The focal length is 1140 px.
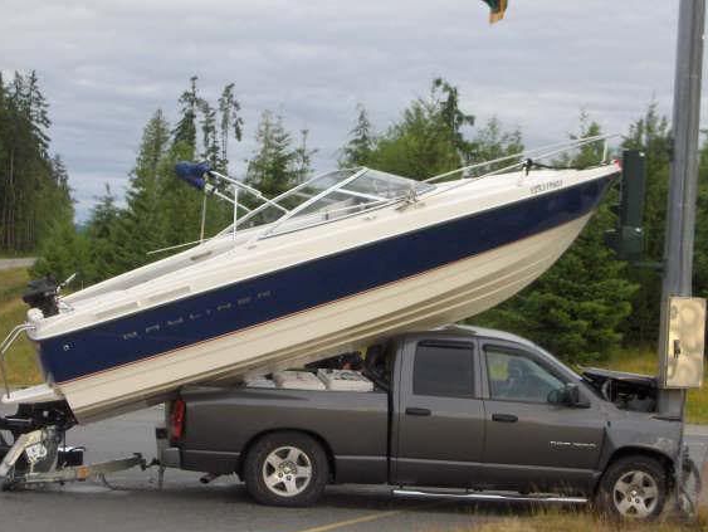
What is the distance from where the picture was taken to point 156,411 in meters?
19.8

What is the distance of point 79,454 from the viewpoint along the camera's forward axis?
11151 mm

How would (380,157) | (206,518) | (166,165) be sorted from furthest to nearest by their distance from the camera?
(166,165), (380,157), (206,518)

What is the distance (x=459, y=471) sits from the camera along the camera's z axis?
10540 millimetres

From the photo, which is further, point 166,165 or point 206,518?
point 166,165

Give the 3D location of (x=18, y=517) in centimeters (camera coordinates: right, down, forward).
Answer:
(-290, 217, 986)

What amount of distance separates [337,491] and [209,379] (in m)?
2.12

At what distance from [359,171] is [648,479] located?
4.22 m

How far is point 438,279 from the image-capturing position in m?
11.1

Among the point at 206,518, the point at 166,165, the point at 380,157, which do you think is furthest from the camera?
the point at 166,165

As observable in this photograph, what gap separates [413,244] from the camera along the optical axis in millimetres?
10946

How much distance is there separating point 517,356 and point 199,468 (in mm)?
3157

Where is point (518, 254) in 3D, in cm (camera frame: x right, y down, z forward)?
(164, -11, 1136)

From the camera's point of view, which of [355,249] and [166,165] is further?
[166,165]

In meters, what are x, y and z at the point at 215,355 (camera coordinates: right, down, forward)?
(-1.30, 0.84, 10.74)

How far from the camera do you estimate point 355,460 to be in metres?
10.6

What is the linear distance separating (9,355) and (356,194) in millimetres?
24701

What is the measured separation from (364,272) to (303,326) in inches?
30.3

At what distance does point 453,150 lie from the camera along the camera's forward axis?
3727 cm

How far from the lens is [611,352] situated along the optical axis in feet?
112

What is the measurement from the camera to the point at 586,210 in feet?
38.3

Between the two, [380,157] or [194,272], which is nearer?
[194,272]

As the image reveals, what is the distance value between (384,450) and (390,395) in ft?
1.68
